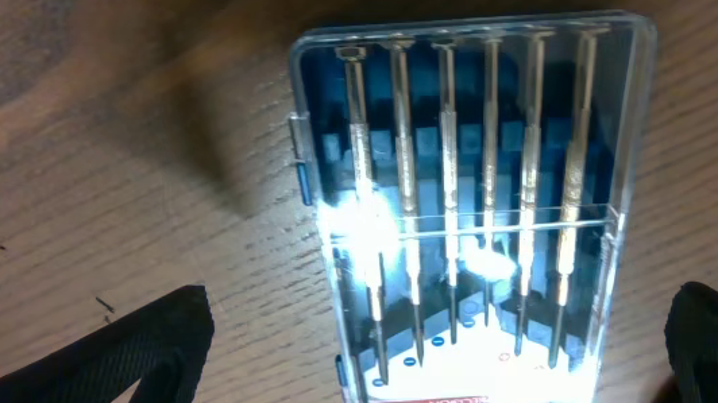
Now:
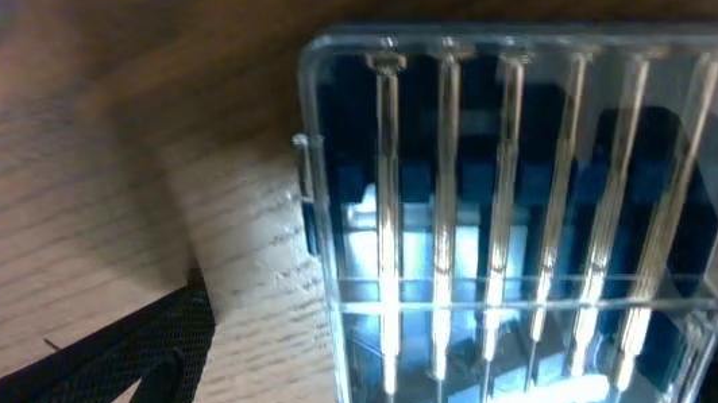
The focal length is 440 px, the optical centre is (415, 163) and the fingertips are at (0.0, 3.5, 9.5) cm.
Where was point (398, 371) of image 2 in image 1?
[382, 300]
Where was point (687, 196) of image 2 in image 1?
[588, 141]
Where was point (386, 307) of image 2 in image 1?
[366, 242]
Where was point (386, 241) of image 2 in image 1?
[363, 190]
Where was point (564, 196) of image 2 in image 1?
[495, 147]
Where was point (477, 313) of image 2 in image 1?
[436, 247]
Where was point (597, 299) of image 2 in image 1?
[531, 225]
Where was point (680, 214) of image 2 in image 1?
[585, 156]
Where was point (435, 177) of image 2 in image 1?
[396, 138]
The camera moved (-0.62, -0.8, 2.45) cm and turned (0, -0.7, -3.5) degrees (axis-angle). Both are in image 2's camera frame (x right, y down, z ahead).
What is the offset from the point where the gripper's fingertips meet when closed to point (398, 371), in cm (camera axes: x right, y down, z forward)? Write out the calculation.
Same point in image 1: (382, 300)
Lens distortion: small
With the camera's turn undone = (382, 300) rotated by (0, 0.7, 3.5) degrees = (379, 298)
Disparity in y = 298 - 371 = -73 px
Pixels from centre = 298 - 163 = 135 px
Depth = (focal length * move down - pixels from centre * move ahead) / disparity = (440 * (-0.8) - 135 * 2.45) / (-73) = (-352 - 330.75) / (-73) = -682.75 / (-73) = 9.4 cm
Right of the camera = (x - centre x) * depth / focal length = (398 - 415) * 9.4 / 440 = -0.4 cm
Down from the camera = (y - centre y) * depth / focal length = (371 - 163) * 9.4 / 440 = 4.4 cm
Offset = (right, down, depth) - fingertips = (-0.4, 4.4, 9.4) - (0.0, 3.5, 9.5) = (-0.4, 0.9, -0.1) cm
Between the fingers? yes
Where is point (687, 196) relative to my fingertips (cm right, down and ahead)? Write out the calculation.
Same point in image 1: (588, 141)
Lens distortion: small
With the camera's turn undone = (588, 141) rotated by (0, 0.7, 3.5) degrees = (595, 152)
Disparity in x = 595 - 687 = -92 px
Pixels from centre = 595 - 415 = 180 px
Depth = (focal length * move right - pixels from centre * move ahead) / disparity = (440 * (-0.62) - 180 * 2.45) / (-92) = (-272.8 - 441) / (-92) = -713.8 / (-92) = 7.8 cm
Right of the camera = (x - centre x) * depth / focal length = (687 - 415) * 7.8 / 440 = 4.8 cm
Down from the camera = (y - centre y) * depth / focal length = (196 - 163) * 7.8 / 440 = 0.6 cm
Offset = (right, down, depth) - fingertips = (4.8, 0.6, 7.8) - (0.0, 3.5, 9.5) = (4.8, -2.9, -1.7) cm
Between the fingers? no
